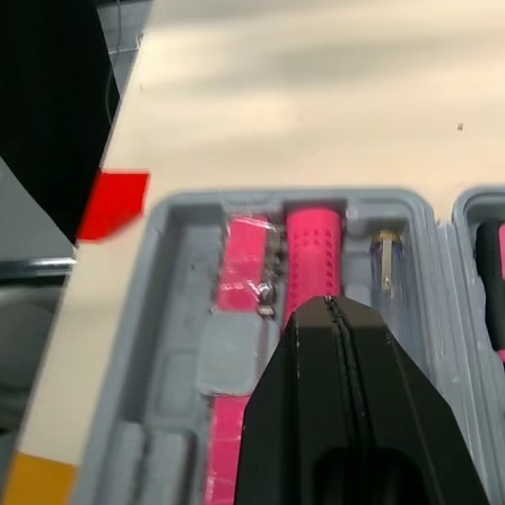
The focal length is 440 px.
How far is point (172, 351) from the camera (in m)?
0.176
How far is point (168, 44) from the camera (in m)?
0.312
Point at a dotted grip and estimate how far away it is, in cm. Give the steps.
Pixel: (313, 228)
Opposite edges: (289, 265), (339, 266)
Size in pixels = √((339 − 289)² + (266 − 265)²) = 50 px
Actual size ≈ 2.0 cm
Distance from the camera = focal length × actual size / size in pixels = 440 × 2.0 / 50 = 17.6 cm
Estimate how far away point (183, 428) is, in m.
0.159
